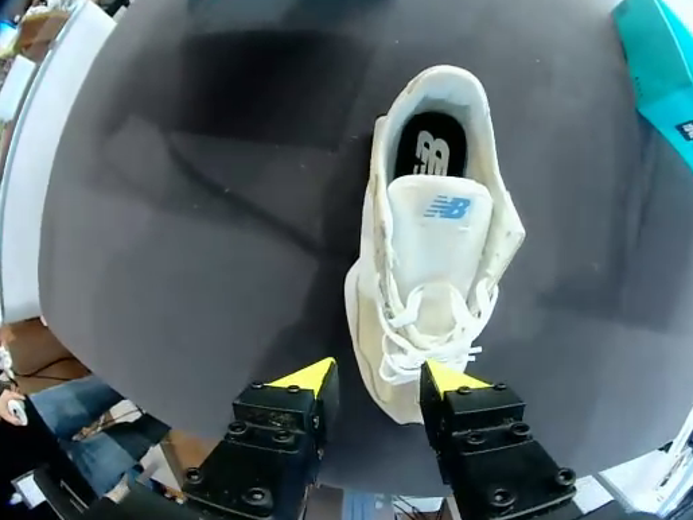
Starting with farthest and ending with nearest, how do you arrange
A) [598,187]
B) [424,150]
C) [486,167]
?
[598,187] > [424,150] > [486,167]

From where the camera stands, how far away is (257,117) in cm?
26.3

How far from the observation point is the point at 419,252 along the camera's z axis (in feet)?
0.55

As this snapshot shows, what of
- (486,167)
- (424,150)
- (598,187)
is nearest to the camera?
(486,167)

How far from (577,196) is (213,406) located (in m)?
0.50

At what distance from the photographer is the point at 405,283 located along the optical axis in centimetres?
17.5

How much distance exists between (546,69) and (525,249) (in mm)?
247

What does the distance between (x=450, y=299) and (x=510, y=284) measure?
12.9 cm

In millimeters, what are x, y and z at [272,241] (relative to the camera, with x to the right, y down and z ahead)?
(-72, -17, 269)

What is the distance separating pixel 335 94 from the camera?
0.26 m

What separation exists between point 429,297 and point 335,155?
16.3 centimetres

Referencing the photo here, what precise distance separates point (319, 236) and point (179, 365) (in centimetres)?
23.7

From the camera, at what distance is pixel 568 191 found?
0.24m

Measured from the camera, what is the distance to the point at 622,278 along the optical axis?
0.789 feet

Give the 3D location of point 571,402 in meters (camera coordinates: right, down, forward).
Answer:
(0.294, 0.196, 0.255)

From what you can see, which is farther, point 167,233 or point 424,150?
point 167,233

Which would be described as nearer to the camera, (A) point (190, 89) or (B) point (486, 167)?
(B) point (486, 167)

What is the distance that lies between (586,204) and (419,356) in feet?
0.90

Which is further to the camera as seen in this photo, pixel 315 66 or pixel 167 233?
pixel 167 233

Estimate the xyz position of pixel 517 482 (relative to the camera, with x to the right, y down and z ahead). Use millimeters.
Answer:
(38, 53, 42)

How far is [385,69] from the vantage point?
25.0cm

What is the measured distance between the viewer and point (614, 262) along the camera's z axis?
241mm

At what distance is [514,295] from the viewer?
0.835 ft
